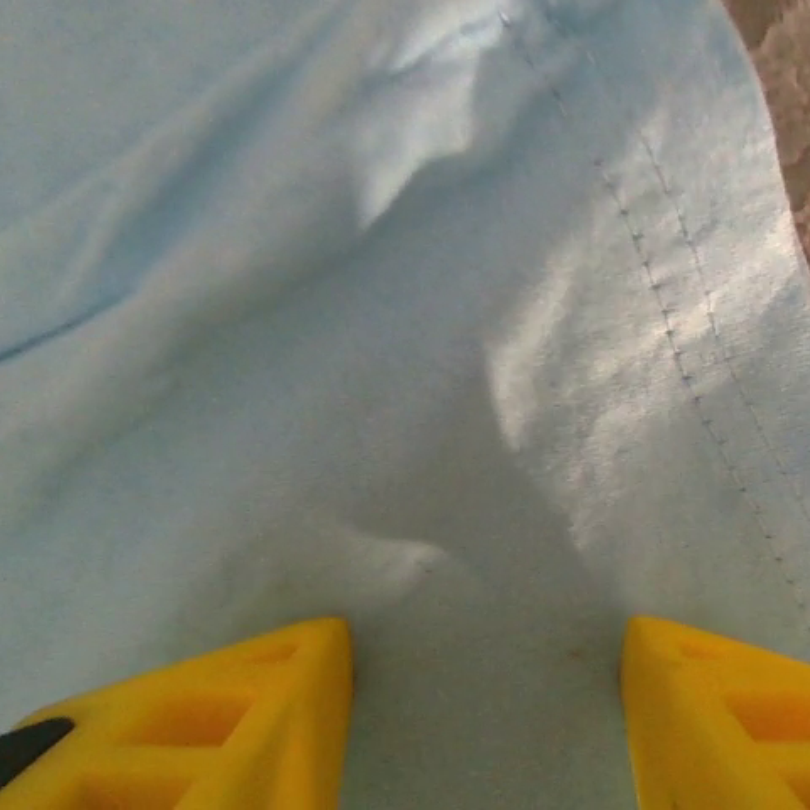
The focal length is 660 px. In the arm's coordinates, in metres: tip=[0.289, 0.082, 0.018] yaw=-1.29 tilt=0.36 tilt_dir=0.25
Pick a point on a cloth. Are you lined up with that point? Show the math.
Cloth: at (402, 316)
Spot straight below the gripper: (488, 629)
Offset right in the image: about -0.012 m
Offset up in the image: about 0.047 m
Image right, in the arm's axes = (cos(yaw), sin(yaw)) = (cos(-1.29), sin(-1.29)) = (0.277, -0.961)
Image up, in the arm's axes = (-sin(yaw), cos(yaw)) = (0.961, 0.277)
Move = offset right * image right + offset up * image up = -0.012 * (0.277, -0.961) + 0.047 * (0.961, 0.277) = (0.042, 0.025) m
Goal = tip + move = (0.289, 0.082) + (0.042, 0.025) = (0.331, 0.107) m
Distance to move = sqrt(0.042^2 + 0.025^2) = 0.049 m
Lined up (within 0.02 m)? 0.049 >= 0.02, so no
